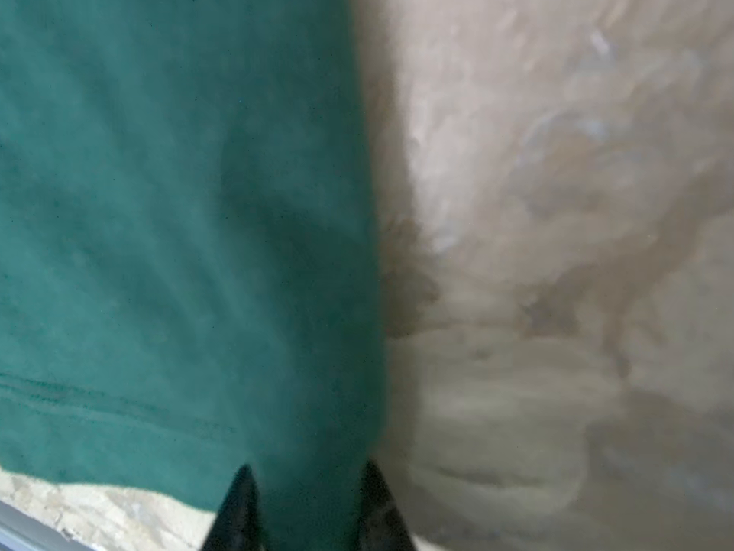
Between the cloth at 59,72 and the spot at 450,129, what's the distance, in inches? Digits only.
2.3
Is the spot at 57,392 farther from the camera than the spot at 397,539, or is it the other way around?
spot at 57,392
what depth is the cloth at 59,72 at
Answer in inches. Digits only.
2.7
